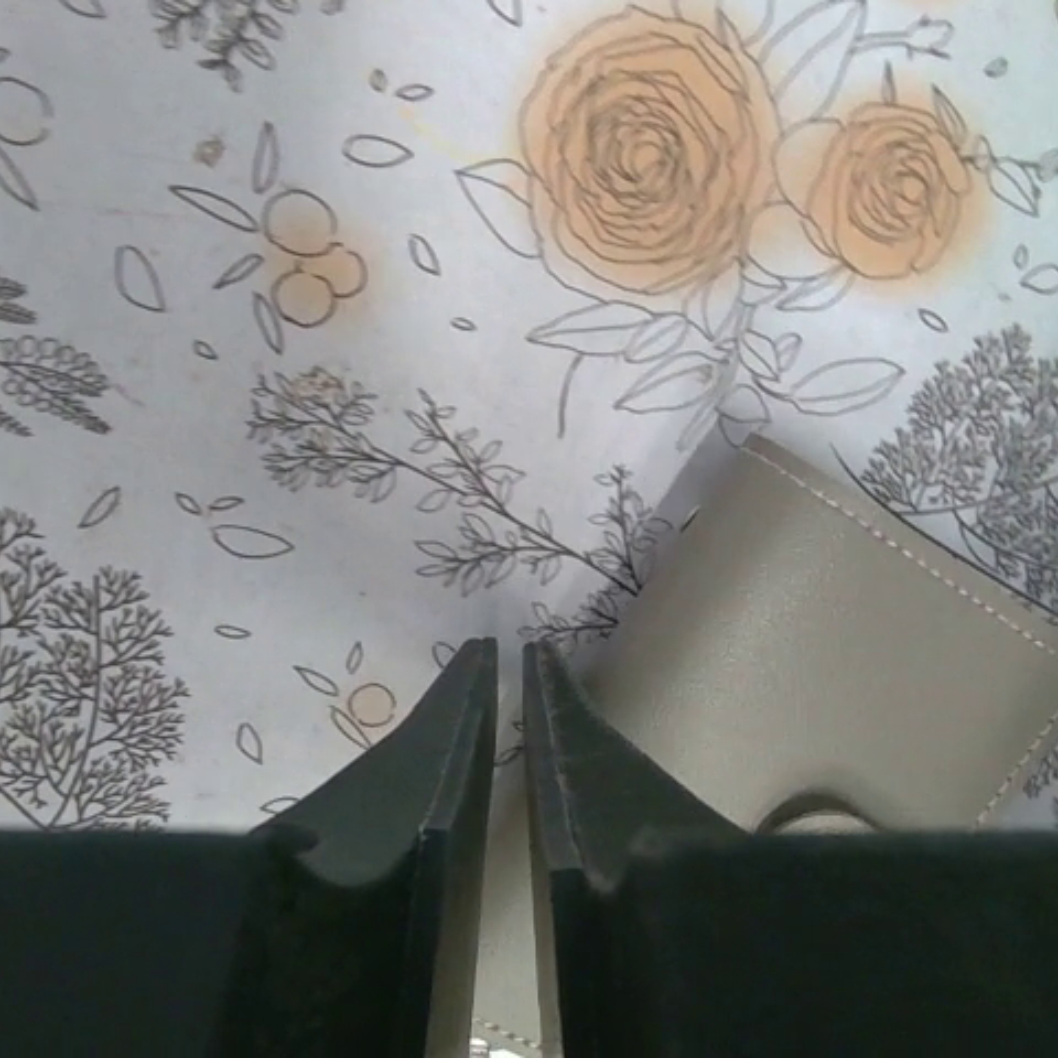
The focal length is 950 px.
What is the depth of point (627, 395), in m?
0.15
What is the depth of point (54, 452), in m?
0.13
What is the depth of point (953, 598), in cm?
14.8
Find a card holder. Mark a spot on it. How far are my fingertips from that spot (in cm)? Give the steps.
Where the fingertips would meet: pixel (511, 659), depth ≈ 14.9 cm
Card holder: pixel (834, 677), depth ≈ 14.8 cm
Ahead = object depth - fingertip depth = 14.8 - 14.9 = -0.1 cm
Right of the fingertips ≈ 5.0 cm
Down from the fingertips ≈ 0.3 cm
Total distance = sqrt(ahead^2 + right^2 + down^2) = sqrt((-0.1)^2 + 5.0^2 + 0.3^2) = 5.0 cm
